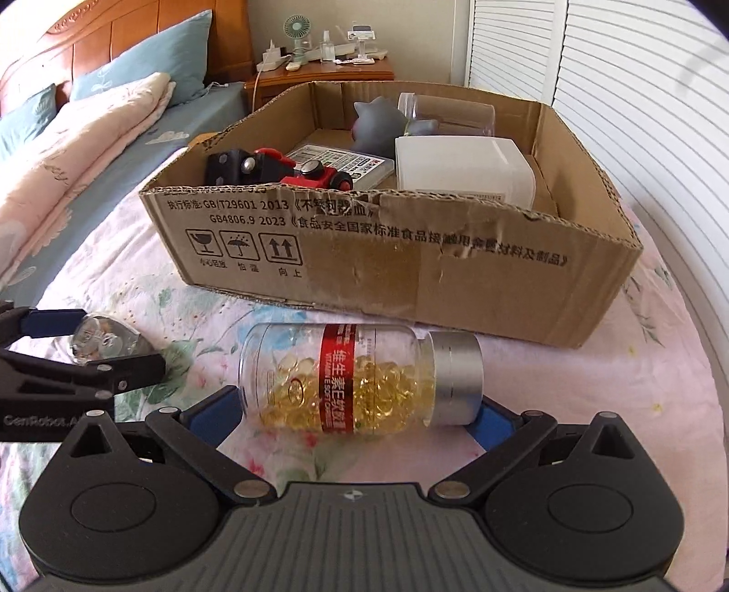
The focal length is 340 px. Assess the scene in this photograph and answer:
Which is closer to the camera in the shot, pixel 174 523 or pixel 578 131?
pixel 174 523

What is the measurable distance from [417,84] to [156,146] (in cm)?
66.2

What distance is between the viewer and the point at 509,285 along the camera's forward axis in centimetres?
13.6

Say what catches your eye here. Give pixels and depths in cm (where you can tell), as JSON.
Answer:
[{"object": "grey toy", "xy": [377, 121], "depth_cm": 24.0}, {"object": "clear capsule bottle", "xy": [359, 378]}, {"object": "clear jar", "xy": [447, 114]}, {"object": "open cardboard box", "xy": [410, 269], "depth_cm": 14.6}, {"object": "white container", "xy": [460, 170], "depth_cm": 17.7}]

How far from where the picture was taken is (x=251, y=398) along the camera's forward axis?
0.106 m

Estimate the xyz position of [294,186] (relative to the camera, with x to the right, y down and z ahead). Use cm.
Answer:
(-2.4, -5.2, 13.2)

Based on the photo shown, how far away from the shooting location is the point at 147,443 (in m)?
0.074

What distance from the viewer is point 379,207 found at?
0.414 feet

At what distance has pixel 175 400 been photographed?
0.521 ft

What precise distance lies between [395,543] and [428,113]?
0.313 m

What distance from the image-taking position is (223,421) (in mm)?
109

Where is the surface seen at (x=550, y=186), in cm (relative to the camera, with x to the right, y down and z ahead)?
(16.6, -10.6, 23.7)

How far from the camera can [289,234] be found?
14.9 centimetres

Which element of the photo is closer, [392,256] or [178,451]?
[178,451]

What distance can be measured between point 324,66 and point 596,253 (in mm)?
1139

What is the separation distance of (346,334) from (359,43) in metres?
1.232

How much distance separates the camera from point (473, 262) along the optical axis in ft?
0.437

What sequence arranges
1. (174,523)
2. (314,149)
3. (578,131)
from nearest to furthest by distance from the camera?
(174,523), (314,149), (578,131)
